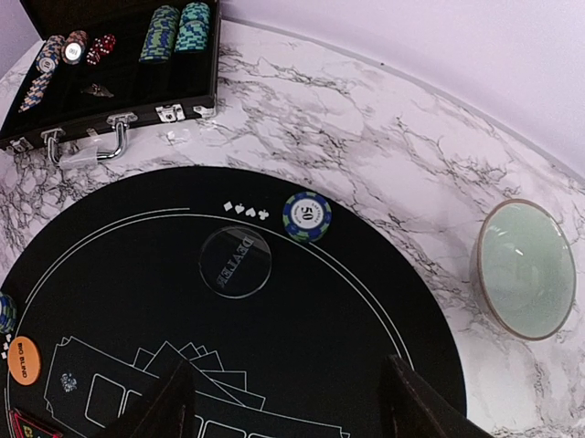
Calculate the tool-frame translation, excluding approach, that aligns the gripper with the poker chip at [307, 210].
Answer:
Right 0.7 inches, down 0.8 inches.
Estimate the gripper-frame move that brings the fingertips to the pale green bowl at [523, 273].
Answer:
Right 8.8 inches, down 2.5 inches, forward 4.9 inches.
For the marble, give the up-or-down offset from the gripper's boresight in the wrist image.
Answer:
Up 1.7 inches.
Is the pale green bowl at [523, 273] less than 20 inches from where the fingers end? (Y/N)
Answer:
Y.
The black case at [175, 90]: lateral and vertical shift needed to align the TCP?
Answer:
Left 4.6 inches, up 3.0 inches.
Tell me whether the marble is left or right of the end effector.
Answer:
Right.
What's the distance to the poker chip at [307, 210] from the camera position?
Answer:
~10.3 inches.
